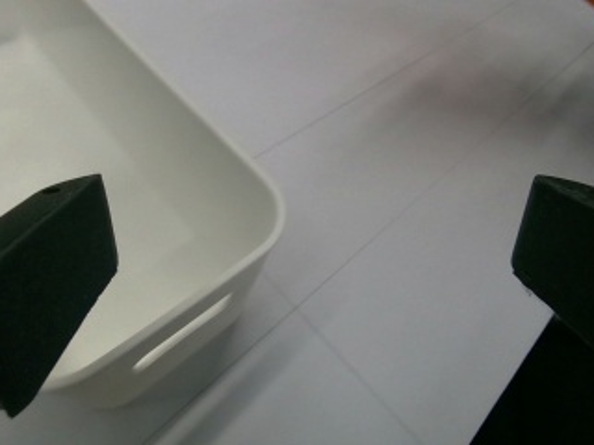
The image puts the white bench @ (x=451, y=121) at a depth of 33 centimetres.
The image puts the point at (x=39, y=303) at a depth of 6 centimetres.
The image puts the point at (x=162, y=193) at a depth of 23 centimetres.
